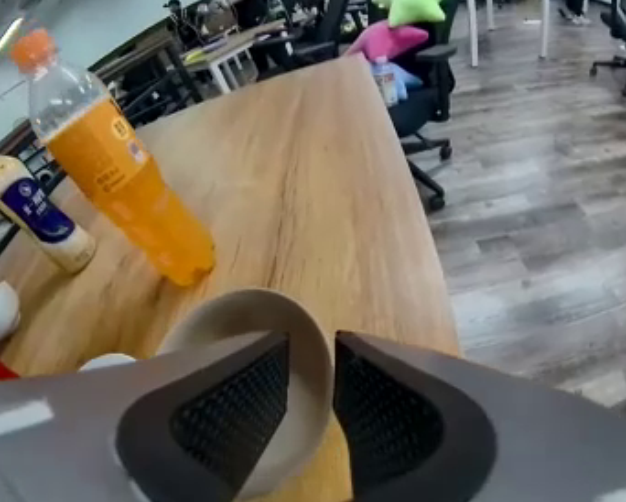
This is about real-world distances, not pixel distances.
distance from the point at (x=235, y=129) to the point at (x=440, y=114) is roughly 84 cm
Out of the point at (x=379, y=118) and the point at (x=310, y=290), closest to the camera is the point at (x=310, y=290).
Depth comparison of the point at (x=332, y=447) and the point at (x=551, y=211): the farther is the point at (x=551, y=211).
